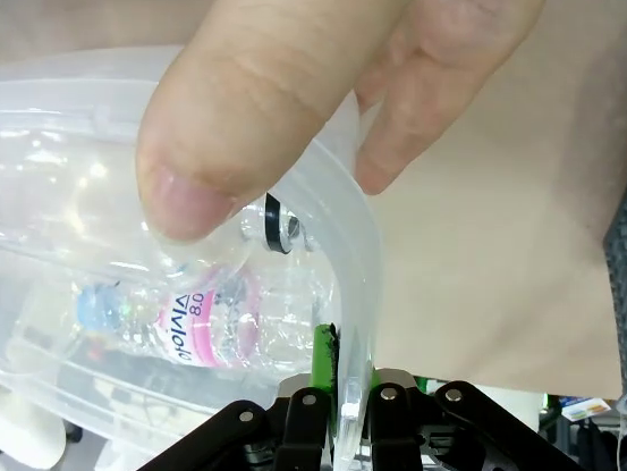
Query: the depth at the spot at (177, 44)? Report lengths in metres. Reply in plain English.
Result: The z-distance from the camera to the spot at (177, 44) is 0.221 metres.
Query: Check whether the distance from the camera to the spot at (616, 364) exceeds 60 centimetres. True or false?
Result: False.
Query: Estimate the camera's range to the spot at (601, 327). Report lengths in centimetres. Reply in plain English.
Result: The z-distance from the camera to the spot at (601, 327) is 32.1 centimetres.
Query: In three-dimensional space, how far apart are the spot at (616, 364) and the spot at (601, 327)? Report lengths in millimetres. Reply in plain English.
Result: The spot at (616, 364) and the spot at (601, 327) are 99 millimetres apart.
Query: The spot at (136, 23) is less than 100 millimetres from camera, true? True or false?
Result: False.
